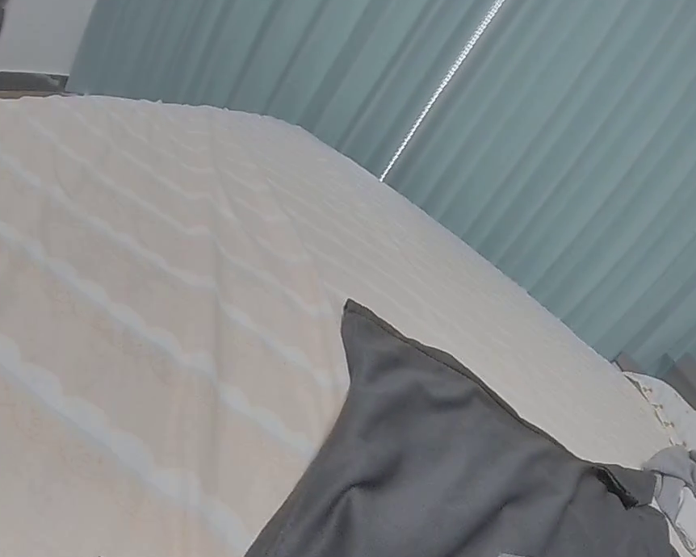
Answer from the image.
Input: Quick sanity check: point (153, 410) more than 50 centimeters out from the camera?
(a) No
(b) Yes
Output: (a) No
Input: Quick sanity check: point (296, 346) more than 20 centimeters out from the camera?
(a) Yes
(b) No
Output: (a) Yes
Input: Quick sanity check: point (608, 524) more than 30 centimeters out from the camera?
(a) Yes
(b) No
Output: (a) Yes
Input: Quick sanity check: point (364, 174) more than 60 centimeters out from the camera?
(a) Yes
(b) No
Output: (a) Yes
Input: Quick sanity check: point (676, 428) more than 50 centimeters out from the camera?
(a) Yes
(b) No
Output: (a) Yes
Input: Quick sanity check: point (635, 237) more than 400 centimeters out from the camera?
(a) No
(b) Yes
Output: (a) No
